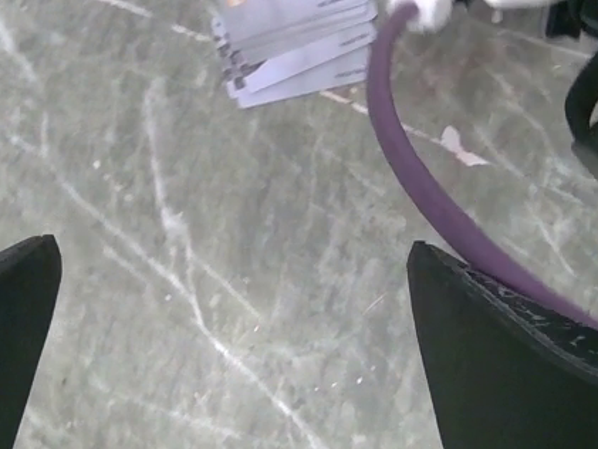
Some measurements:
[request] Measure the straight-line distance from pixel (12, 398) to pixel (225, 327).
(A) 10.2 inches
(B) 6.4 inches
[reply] A
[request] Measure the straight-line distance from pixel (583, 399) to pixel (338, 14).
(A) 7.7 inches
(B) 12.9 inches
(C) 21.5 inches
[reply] B
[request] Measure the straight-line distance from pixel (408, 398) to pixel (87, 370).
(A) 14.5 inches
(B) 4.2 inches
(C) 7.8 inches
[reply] C
